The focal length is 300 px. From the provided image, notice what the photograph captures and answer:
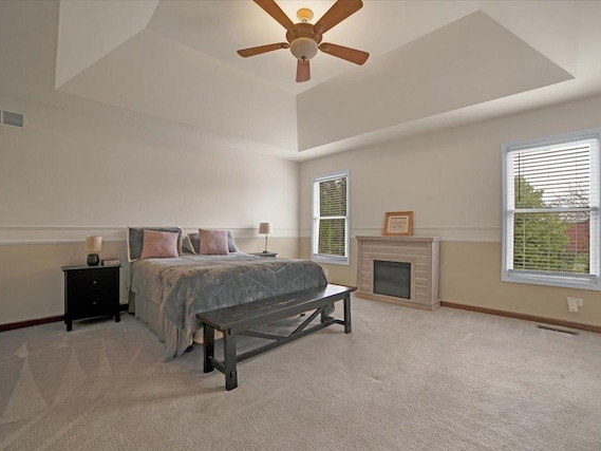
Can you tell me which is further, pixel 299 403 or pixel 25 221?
pixel 25 221

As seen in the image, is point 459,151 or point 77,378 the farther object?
point 459,151

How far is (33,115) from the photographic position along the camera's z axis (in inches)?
142

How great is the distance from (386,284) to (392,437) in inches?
121

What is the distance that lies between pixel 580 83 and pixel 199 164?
5.00 meters

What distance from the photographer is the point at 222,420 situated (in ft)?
5.71

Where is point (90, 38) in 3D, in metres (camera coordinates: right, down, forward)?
(-1.97, -1.76, 2.90)

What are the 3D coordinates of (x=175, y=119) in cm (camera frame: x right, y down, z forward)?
(-164, -140, 404)

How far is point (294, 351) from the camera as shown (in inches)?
106

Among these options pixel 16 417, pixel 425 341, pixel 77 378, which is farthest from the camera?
pixel 425 341

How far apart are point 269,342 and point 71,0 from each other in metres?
3.40

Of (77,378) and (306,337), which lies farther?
(306,337)

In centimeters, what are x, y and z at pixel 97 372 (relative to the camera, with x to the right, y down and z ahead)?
(-154, 112, 234)

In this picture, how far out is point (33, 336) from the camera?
3.16 metres

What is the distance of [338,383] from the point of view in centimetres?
211

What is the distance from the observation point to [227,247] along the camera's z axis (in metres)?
4.62

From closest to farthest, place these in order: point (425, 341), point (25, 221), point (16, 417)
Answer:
point (16, 417) < point (425, 341) < point (25, 221)

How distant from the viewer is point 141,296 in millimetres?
3558

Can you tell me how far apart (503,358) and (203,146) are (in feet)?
16.1

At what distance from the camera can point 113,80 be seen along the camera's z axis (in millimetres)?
3375

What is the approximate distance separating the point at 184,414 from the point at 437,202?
3.98 metres

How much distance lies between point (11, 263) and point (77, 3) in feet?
9.17

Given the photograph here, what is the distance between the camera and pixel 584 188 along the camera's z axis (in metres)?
3.15
